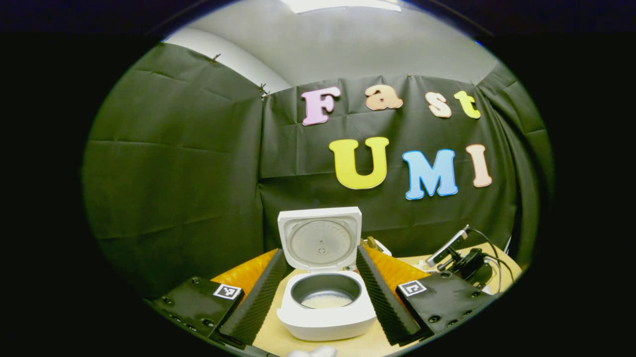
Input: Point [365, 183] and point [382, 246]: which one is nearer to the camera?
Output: point [382, 246]
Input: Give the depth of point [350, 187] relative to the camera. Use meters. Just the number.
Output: 0.926
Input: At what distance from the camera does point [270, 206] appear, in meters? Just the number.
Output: 1.056
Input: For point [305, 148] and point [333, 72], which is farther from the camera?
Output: point [333, 72]
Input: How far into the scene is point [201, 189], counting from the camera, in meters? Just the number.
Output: 0.661
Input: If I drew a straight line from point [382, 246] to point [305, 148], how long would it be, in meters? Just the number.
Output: 0.810
